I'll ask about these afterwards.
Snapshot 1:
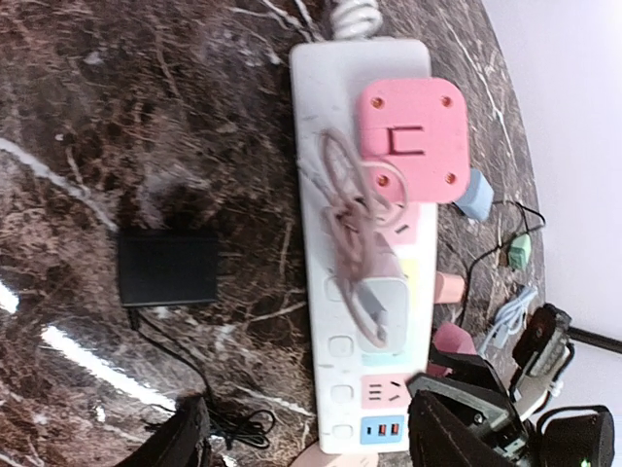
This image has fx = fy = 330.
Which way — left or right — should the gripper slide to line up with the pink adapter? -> right
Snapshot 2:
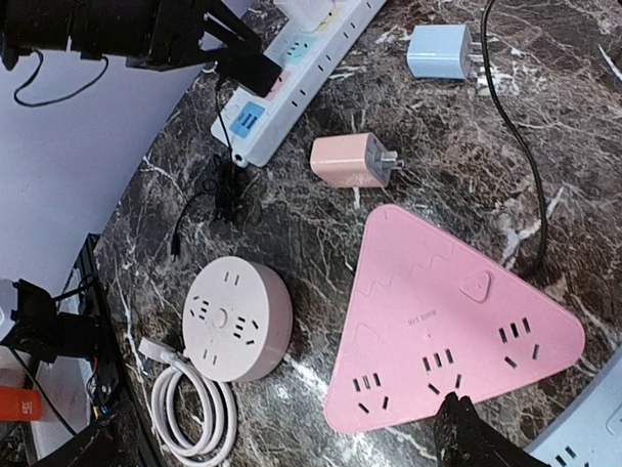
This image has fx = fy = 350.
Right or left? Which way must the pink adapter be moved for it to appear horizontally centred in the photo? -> left
